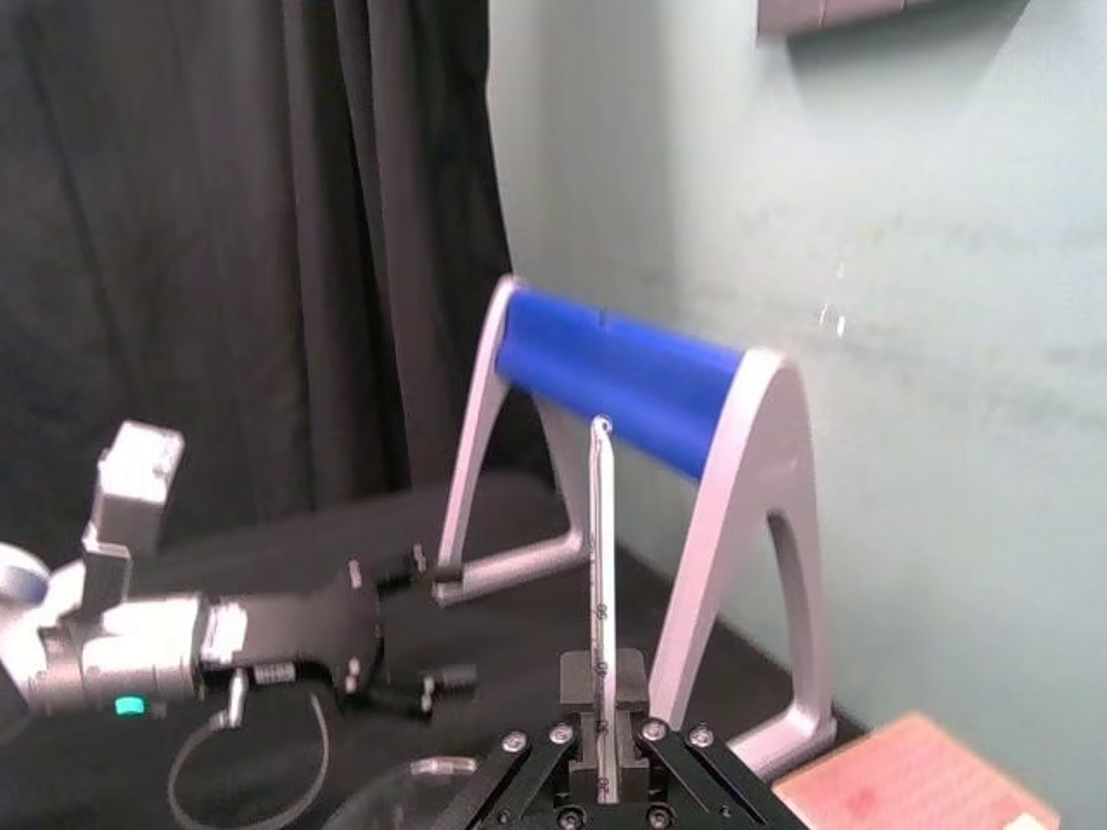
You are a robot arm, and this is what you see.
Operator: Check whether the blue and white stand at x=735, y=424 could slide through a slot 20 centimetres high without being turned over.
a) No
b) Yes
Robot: a
